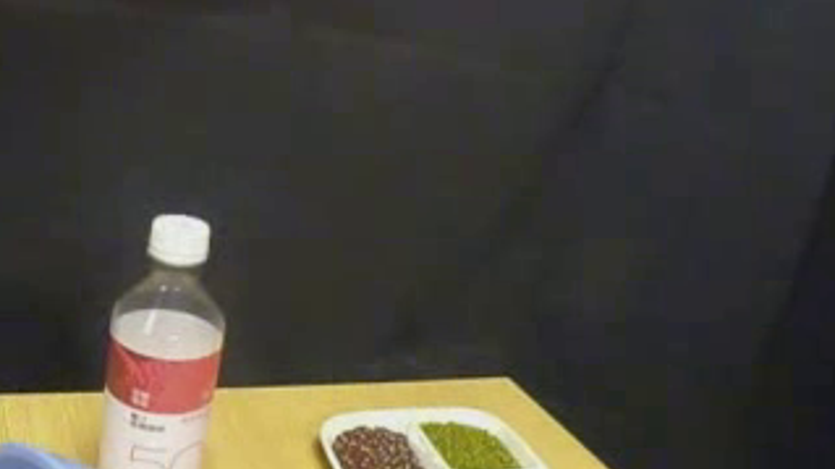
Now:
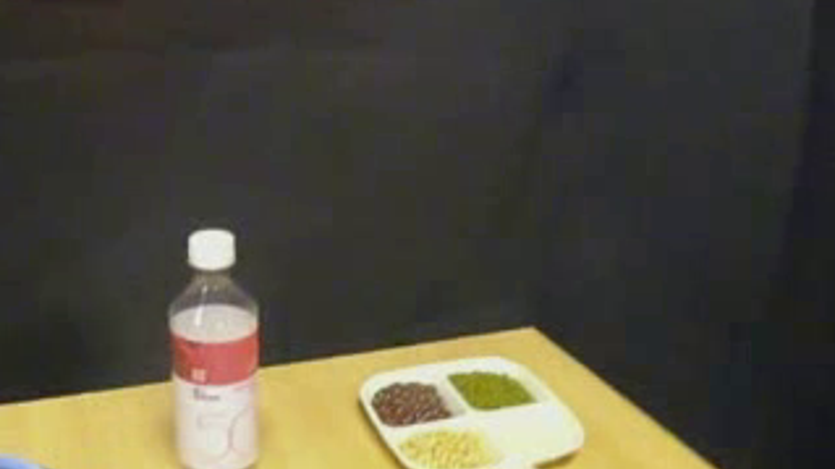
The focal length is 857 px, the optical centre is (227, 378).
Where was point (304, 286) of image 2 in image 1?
[261, 299]
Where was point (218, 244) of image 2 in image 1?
[189, 236]
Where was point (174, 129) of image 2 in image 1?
[144, 94]
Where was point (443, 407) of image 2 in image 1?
[416, 463]
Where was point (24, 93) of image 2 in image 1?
out of view
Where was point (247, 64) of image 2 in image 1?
[243, 30]
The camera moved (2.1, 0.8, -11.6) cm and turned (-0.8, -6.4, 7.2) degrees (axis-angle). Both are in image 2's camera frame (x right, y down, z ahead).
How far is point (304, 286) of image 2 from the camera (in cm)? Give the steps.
Same point in image 1: (261, 299)
Lens distortion: too large to triangulate
Estimated depth ≈ 77.1 cm
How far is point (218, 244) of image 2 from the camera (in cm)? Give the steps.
Same point in image 1: (189, 236)
Lens distortion: too large to triangulate
Estimated depth ≈ 50.2 cm
